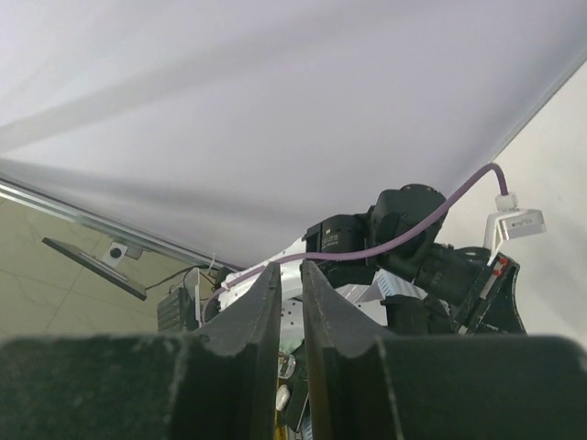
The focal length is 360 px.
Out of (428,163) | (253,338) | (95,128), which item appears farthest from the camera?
(428,163)

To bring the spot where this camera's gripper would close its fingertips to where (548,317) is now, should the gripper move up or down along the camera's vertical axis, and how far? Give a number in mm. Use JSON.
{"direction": "down", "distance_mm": 115}

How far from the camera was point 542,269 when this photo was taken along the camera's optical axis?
1.776 ft

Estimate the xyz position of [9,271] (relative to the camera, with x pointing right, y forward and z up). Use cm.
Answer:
(-182.3, 226.5, -30.1)

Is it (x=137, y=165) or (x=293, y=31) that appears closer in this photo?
(x=293, y=31)

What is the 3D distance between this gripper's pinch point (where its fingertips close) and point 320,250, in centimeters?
29.1

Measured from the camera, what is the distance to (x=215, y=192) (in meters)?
0.775

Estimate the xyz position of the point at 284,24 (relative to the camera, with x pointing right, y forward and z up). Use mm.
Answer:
(-17, 606, 342)

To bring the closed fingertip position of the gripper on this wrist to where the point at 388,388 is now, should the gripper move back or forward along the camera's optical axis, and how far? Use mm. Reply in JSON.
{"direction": "back", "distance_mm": 117}

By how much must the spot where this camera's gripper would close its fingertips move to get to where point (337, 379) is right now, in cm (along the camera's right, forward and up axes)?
(0.7, -10.1, -0.4)

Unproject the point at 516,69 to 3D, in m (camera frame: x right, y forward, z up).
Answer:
(0.431, 0.687, 0.302)

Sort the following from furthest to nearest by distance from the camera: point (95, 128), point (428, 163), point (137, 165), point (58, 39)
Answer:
1. point (428, 163)
2. point (137, 165)
3. point (95, 128)
4. point (58, 39)

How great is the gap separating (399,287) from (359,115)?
1.246 feet

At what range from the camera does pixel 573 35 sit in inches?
26.10

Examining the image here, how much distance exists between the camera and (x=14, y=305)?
7.250ft

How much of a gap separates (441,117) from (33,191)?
851 mm

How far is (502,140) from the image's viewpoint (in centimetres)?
75.0

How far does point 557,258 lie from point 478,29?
0.424 m

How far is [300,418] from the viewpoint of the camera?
864 millimetres

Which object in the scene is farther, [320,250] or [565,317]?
[565,317]

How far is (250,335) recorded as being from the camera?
0.075m

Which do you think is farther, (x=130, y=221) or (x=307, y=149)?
(x=130, y=221)

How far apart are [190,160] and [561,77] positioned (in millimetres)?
736

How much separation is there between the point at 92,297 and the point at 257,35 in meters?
2.428

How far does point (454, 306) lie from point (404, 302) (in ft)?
0.610

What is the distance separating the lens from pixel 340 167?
30.32 inches

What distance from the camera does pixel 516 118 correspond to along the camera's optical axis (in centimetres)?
74.0
